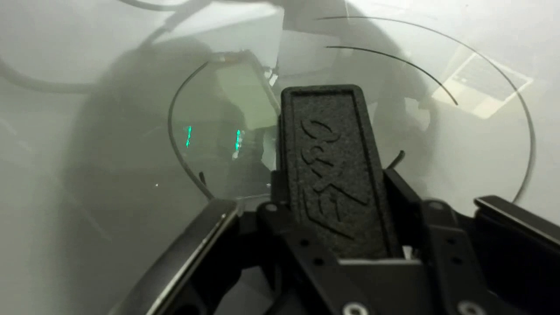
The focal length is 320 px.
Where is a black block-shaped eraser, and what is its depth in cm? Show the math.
Location: (327, 161)
Endpoints: (287, 186), (380, 164)
Apparent size = sqrt((380 - 287)^2 + (186 - 164)^2) = 96 px
Actual size ≈ 4.7 cm
Distance from the camera = focal length * actual size / apparent size = 320 * 4.7 / 96 = 15.7 cm
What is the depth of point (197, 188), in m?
0.208
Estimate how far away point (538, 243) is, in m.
0.101
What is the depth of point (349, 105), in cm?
18.2
